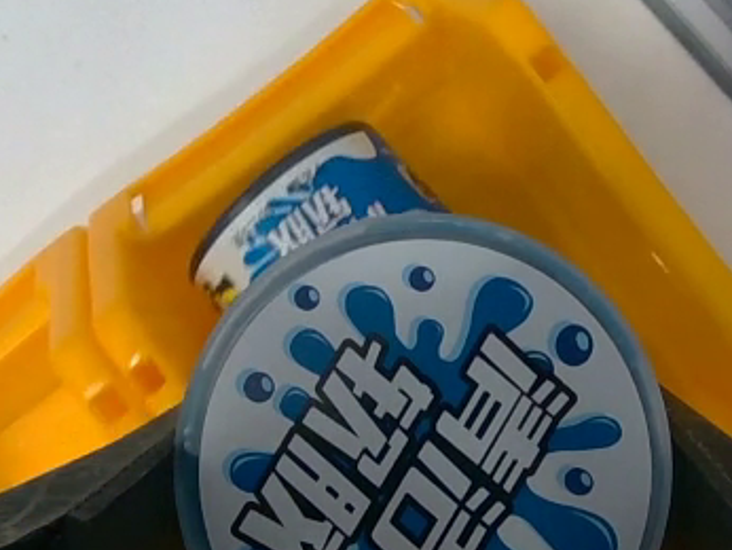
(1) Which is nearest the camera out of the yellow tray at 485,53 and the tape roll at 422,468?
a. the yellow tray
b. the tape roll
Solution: b
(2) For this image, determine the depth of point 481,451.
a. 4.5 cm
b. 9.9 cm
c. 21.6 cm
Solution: b
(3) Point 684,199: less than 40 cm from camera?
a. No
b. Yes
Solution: b
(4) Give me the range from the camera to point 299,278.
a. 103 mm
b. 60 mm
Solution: a
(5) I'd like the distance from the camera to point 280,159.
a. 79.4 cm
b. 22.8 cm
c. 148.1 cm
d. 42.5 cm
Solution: b
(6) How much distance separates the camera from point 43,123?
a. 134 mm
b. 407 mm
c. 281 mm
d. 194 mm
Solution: c
